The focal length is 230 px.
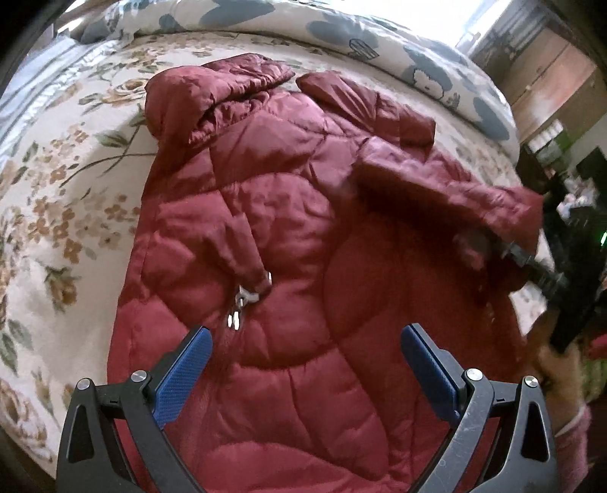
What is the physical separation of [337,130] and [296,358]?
0.25 metres

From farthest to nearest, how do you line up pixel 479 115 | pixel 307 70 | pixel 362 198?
pixel 479 115 > pixel 307 70 > pixel 362 198

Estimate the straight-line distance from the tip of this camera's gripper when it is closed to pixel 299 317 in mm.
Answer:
26

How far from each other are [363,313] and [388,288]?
36mm

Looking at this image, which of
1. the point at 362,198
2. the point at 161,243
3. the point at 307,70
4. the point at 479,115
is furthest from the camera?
the point at 479,115

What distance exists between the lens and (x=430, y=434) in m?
0.15

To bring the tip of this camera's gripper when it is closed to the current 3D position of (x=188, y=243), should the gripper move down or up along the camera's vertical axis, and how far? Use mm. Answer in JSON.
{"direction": "up", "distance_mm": 44}

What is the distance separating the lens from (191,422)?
108 millimetres

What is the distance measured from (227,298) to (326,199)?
11.8 cm

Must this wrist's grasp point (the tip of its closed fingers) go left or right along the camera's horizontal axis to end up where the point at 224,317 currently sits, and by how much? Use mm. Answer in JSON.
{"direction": "left", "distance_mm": 51}

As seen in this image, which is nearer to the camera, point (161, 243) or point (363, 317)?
point (161, 243)

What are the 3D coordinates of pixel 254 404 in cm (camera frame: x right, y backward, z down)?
(-3.2, -12.5, 9.2)

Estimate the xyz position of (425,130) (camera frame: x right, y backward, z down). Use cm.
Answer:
(21.4, -33.8, -22.9)

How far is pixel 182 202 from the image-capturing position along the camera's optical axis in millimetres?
150

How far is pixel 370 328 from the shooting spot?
6.78 inches

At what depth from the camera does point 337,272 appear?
18.2 cm

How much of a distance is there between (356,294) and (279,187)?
0.342 ft

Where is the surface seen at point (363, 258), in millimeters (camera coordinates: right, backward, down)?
(49, -196, 0)

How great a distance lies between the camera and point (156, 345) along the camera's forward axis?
114 mm

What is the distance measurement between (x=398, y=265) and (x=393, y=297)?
0.108 ft

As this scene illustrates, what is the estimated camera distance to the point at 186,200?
152mm

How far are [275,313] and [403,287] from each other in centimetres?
11.8

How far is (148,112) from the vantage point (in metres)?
0.16

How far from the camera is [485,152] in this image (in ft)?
2.00

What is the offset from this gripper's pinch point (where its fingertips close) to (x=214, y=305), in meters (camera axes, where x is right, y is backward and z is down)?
(-0.057, -0.007, -0.005)

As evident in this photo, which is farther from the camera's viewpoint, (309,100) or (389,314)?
(309,100)
